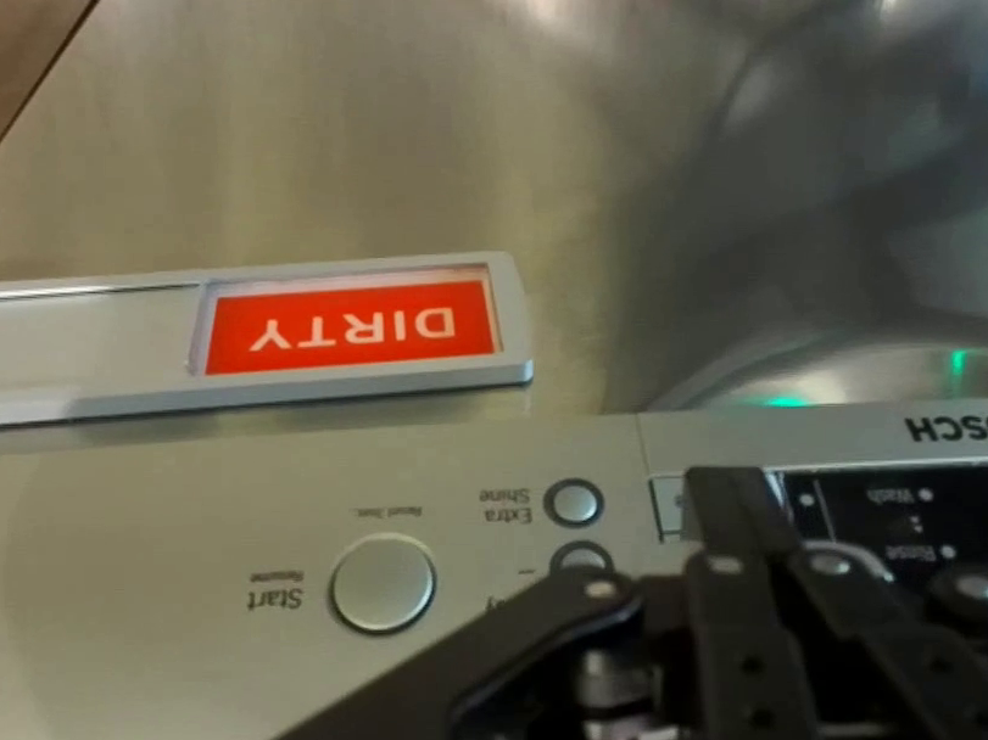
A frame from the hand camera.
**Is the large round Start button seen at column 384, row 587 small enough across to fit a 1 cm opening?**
no

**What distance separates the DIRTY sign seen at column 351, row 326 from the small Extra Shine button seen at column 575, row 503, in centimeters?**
around 8.5 cm

